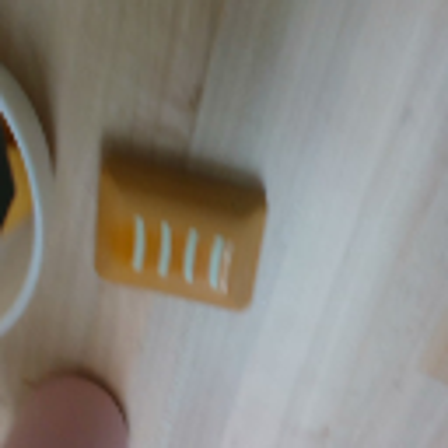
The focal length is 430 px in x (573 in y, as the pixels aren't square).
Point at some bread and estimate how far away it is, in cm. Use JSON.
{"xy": [180, 229], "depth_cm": 22.6}
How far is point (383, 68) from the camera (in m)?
0.220
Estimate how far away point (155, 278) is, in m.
0.234
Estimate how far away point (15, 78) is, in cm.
23.1
